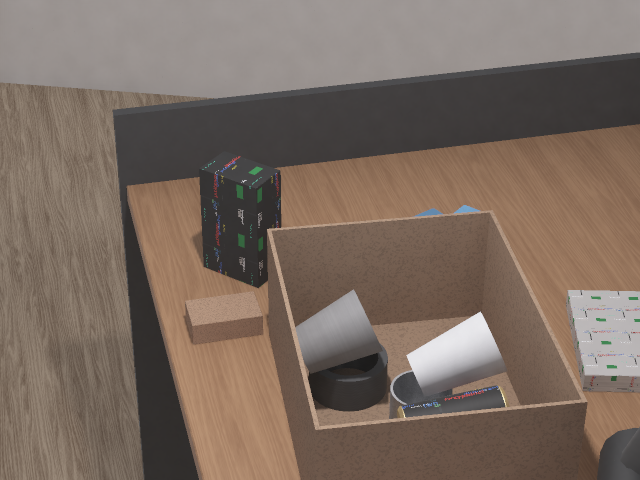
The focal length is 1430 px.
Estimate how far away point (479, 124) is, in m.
2.37
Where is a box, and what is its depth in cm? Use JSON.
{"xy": [238, 216], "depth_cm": 198.8}
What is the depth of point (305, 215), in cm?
219.9
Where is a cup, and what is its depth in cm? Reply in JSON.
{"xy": [457, 357], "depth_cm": 166.6}
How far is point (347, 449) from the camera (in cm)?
154.2
